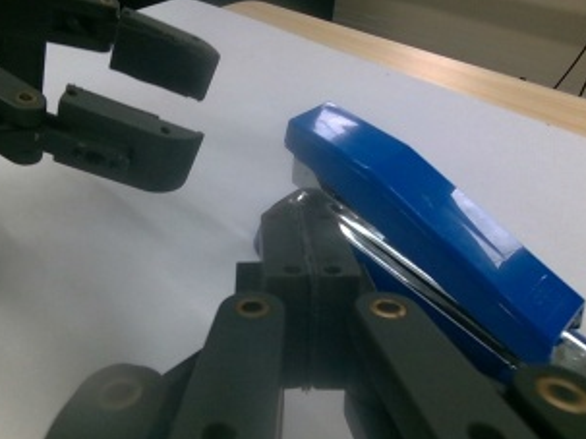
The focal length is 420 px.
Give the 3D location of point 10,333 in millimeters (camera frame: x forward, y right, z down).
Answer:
(152, -108, 44)

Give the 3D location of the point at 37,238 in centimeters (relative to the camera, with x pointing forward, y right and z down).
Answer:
(18.8, -12.0, 0.9)

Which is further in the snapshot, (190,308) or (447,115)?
(447,115)

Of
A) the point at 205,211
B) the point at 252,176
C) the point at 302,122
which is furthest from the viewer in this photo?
the point at 252,176

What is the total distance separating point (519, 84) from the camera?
356mm

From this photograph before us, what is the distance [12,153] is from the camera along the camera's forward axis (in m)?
0.11

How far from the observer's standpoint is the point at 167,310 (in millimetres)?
163

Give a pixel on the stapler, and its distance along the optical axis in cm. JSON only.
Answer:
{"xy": [430, 223], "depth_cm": 13.3}

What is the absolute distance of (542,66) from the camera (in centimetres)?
119.2

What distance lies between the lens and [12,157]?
0.370 ft

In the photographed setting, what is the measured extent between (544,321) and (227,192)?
14.6 centimetres

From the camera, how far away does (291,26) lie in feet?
1.47

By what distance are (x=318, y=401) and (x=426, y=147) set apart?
0.16 metres

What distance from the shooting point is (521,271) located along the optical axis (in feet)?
0.42

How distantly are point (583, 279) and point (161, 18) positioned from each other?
0.41 metres

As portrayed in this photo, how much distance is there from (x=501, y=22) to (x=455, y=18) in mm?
128

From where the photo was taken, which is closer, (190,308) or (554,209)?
(190,308)

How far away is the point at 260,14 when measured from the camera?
0.47m
